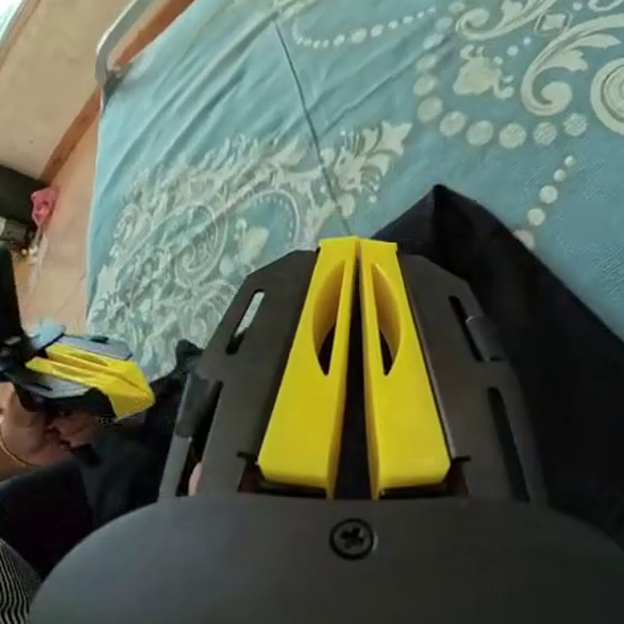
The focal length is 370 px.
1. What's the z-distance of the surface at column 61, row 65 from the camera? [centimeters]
174.0 cm
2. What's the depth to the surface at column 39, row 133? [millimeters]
2125 mm
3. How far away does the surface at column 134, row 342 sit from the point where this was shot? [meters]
0.318 m
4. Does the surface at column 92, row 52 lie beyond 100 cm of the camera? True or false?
true
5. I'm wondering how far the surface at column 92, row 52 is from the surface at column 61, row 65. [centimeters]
24.4 cm
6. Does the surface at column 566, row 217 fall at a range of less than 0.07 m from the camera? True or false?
false
